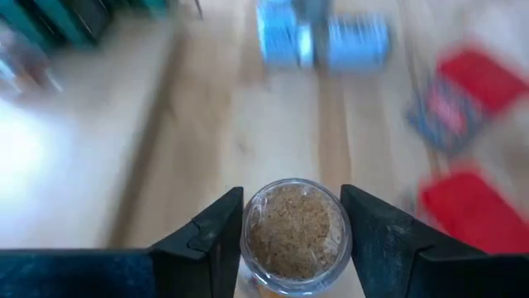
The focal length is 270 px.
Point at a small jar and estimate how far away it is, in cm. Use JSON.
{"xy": [296, 238], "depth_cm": 8.5}
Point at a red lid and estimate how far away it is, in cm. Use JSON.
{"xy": [494, 86], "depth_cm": 20.7}
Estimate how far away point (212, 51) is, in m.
0.36
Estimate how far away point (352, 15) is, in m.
0.38
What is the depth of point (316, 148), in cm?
28.3
